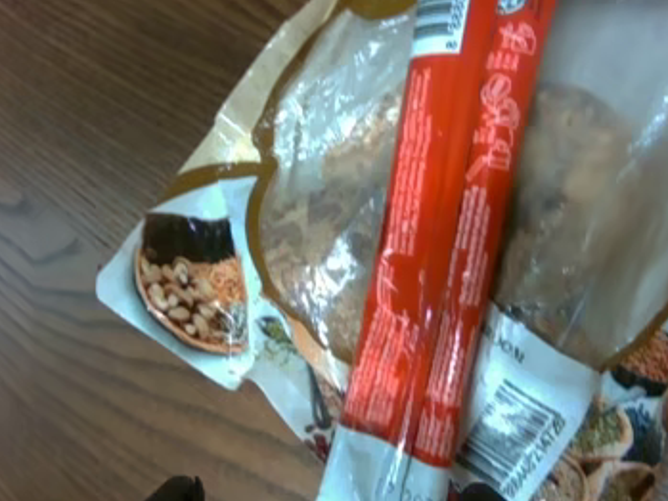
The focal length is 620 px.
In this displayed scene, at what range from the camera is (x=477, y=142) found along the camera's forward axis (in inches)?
4.96

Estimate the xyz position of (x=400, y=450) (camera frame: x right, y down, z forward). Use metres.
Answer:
(0.014, 0.042, 0.127)

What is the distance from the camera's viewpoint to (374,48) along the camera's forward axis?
0.492 feet

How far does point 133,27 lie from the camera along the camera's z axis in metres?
0.228

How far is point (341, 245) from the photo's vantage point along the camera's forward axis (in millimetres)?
148

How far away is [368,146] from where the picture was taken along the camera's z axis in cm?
14.8

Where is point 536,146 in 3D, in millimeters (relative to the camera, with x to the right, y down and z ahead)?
(41, -21, 126)

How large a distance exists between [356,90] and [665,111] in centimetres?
6.7

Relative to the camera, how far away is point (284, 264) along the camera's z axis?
15.6 cm

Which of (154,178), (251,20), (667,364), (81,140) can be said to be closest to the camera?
(667,364)

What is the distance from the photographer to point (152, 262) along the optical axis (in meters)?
0.169

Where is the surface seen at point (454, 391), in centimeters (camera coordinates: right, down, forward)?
(2.4, 2.9, 12.4)

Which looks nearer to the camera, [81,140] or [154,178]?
[154,178]

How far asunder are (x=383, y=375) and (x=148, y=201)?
127mm

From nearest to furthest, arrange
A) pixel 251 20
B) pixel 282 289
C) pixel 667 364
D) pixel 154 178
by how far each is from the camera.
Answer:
1. pixel 667 364
2. pixel 282 289
3. pixel 251 20
4. pixel 154 178

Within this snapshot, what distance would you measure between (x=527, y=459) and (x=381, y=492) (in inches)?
1.22

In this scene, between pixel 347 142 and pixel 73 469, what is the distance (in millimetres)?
183

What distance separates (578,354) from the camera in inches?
4.90

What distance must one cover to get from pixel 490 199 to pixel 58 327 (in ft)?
0.638

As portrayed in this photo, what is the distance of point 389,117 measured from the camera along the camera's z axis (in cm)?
14.4

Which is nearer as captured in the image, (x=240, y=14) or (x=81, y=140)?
(x=240, y=14)

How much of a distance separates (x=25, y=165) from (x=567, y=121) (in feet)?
0.728

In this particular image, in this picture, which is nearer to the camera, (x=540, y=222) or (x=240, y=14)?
(x=540, y=222)
